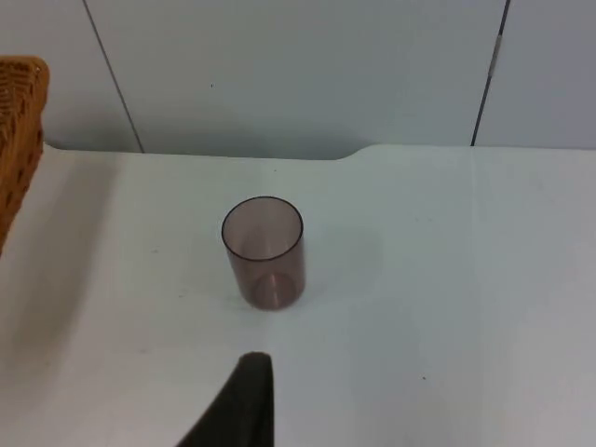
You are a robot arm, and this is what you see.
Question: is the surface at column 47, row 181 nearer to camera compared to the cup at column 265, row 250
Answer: no

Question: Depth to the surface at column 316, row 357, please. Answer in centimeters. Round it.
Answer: around 51 centimeters

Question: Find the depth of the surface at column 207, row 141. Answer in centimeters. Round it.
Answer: around 70 centimeters

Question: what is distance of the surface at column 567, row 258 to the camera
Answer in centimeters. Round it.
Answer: around 56 centimeters

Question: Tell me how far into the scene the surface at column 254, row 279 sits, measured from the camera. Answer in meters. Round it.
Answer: around 0.49 meters

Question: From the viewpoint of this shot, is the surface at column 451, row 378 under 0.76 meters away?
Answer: yes

